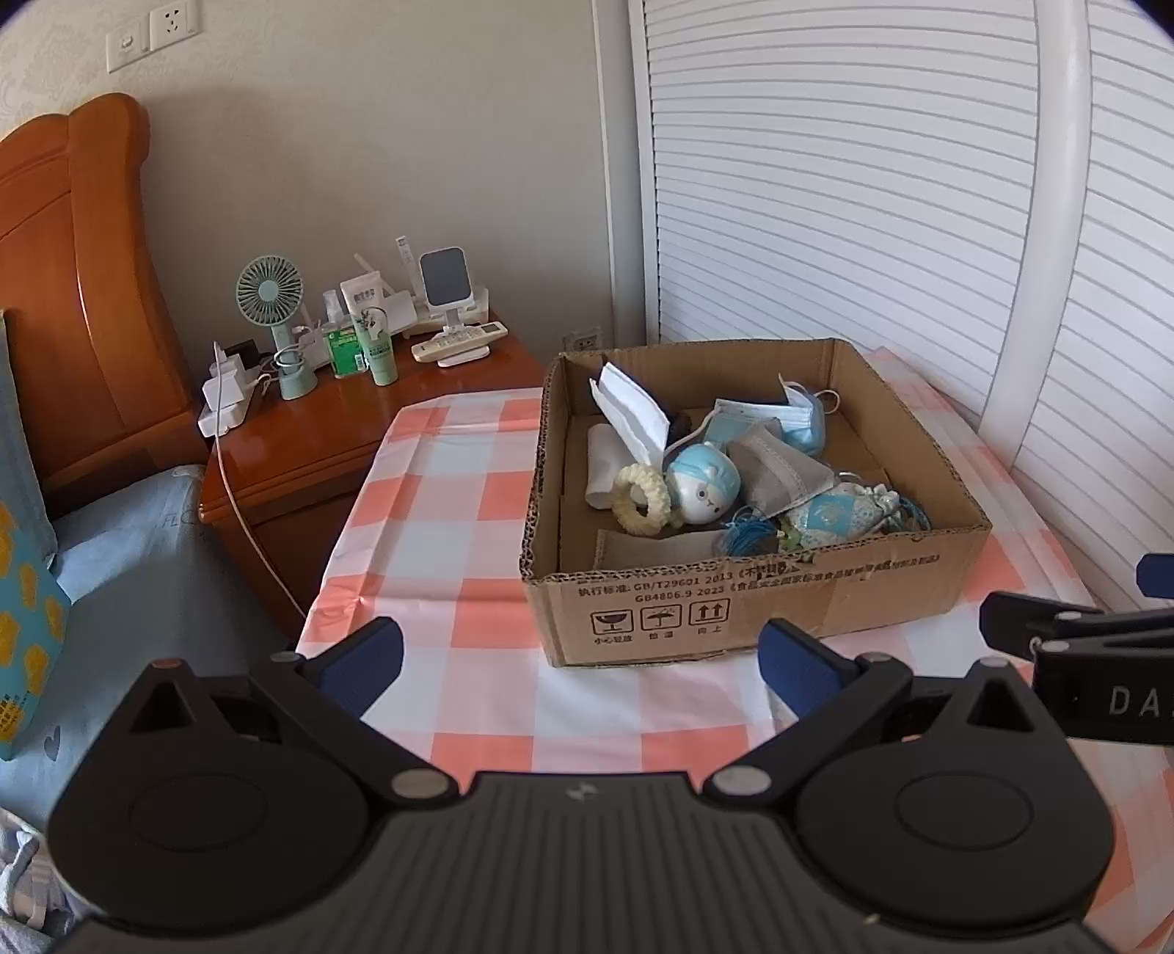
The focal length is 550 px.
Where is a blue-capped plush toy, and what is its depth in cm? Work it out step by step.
Location: (703, 478)
Edge pixels: (678, 455), (724, 511)
Size in the image = √((724 − 678)² + (511 − 455)²) = 72 px
True size ≈ 4.5 cm
Depth = focal length × true size / size in the image = 550 × 4.5 / 72 = 34.4 cm
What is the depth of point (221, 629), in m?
0.534
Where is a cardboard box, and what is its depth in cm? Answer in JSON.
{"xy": [596, 617], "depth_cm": 26.6}
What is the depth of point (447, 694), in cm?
29.3
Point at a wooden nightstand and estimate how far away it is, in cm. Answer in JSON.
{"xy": [299, 459], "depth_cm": 59.9}
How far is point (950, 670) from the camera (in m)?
0.259
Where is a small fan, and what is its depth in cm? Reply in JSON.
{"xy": [266, 286], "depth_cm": 64.0}
